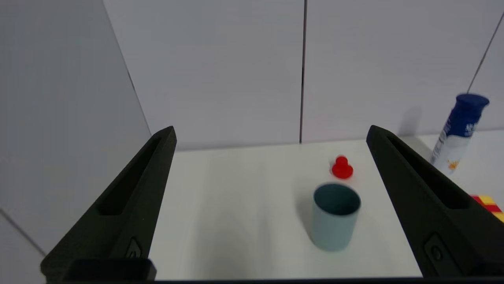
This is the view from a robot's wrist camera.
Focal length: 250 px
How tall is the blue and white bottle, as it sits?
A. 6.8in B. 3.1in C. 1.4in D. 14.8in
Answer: A. 6.8in
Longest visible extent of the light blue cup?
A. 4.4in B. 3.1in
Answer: A. 4.4in
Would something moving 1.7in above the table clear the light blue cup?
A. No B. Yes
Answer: A. No
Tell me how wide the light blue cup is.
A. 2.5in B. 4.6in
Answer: A. 2.5in
